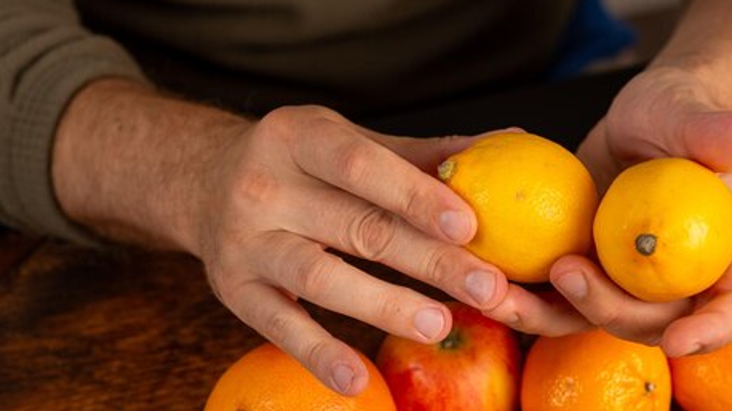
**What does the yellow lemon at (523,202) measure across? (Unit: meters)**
0.061 m

